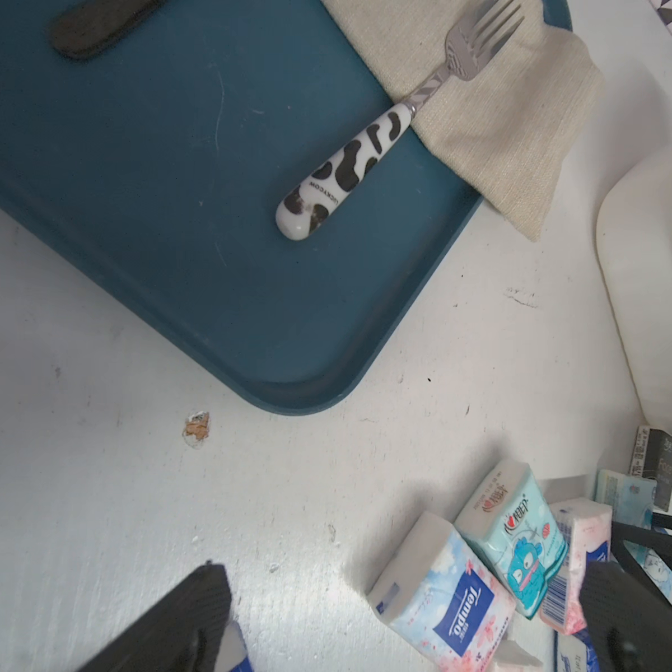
**If this photo were flipped vertically, would the cow-patterned fork at (484,29) appear on the right or left side of the gripper?**
right

**If the picture stays fixed, which way must the frame move to put the cow-patterned fork at (484,29) in the centre, left or right?**
right

